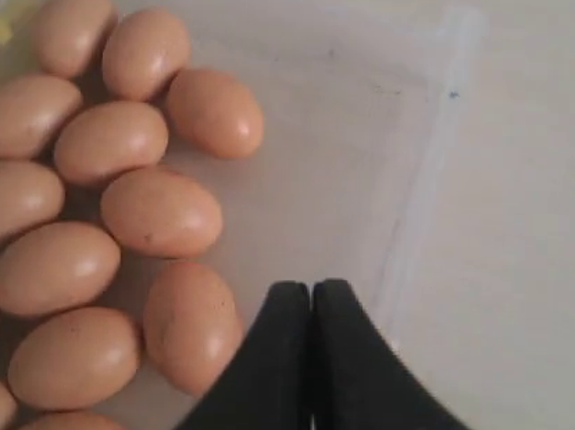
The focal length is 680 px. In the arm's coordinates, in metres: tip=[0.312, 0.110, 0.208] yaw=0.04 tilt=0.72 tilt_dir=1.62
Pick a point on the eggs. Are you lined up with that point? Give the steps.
Eggs: pixel (109, 140)
Where the gripper would land if lowered vertically: (296, 378)
Offset right in the picture ≈ -0.093 m
Offset up in the picture ≈ 0.108 m
Picture right, in the arm's axes = (cos(yaw), sin(yaw)) = (cos(0.04), sin(0.04)) = (0.999, 0.040)
Picture up, in the arm's axes = (-sin(yaw), cos(yaw)) = (-0.040, 0.999)
Move = offset right · picture right + offset up · picture up = -0.093 · (0.999, 0.040) + 0.108 · (-0.040, 0.999) = (-0.097, 0.104) m
New position = tip + move = (0.312, 0.110) + (-0.097, 0.104) = (0.215, 0.214) m
Length of the move = √((-0.097)² + 0.104²) = 0.142 m
Lined up (within 0.02 m)? 0.142 ≥ 0.02, so no
